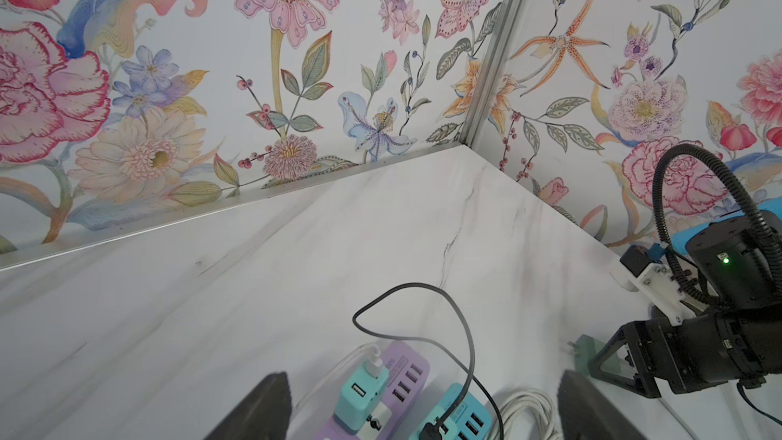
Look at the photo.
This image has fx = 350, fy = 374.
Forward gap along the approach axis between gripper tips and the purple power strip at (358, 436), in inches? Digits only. 4.5
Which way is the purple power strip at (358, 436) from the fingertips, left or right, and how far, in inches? left by 2.2
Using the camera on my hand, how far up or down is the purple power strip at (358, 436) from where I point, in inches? down by 8.4
